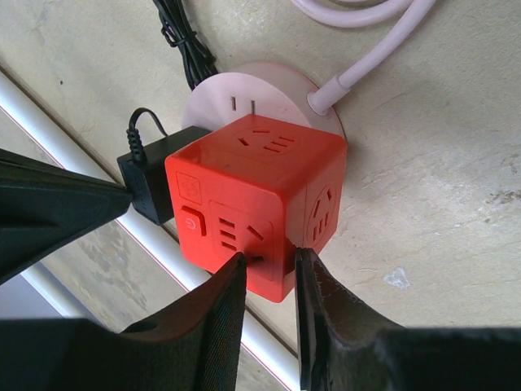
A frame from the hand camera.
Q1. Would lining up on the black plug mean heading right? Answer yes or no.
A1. No.

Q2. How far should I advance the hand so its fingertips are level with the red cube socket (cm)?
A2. 1.4 cm.

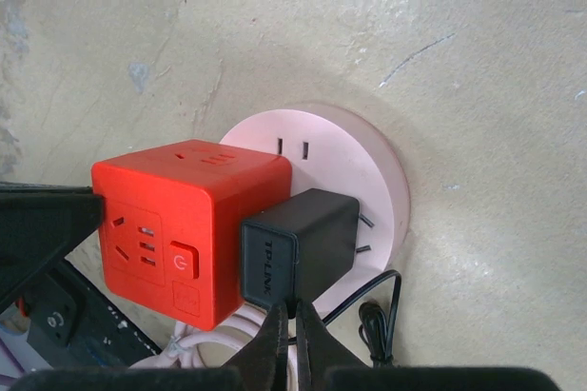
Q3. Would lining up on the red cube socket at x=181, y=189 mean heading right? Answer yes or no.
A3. No.

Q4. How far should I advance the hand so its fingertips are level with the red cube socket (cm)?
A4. 2.5 cm.

